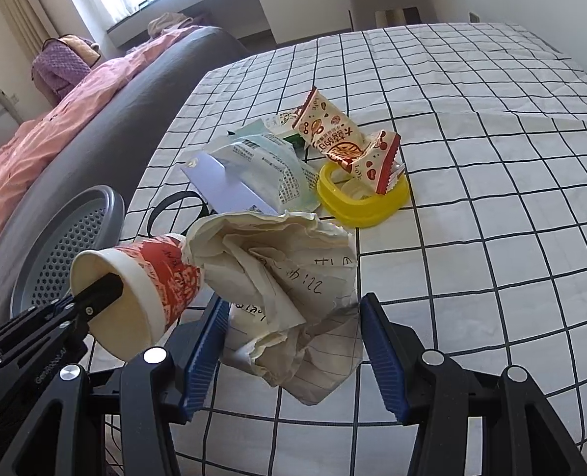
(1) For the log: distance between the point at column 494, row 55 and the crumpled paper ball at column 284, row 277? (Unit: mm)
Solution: 481 mm
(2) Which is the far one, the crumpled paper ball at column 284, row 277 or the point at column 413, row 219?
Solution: the point at column 413, row 219
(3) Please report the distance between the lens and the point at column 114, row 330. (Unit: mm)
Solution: 161 mm
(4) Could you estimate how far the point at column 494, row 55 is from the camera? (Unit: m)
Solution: 0.324 m
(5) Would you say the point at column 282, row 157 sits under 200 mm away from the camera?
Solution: no
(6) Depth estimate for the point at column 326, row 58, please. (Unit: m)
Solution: 0.445 m
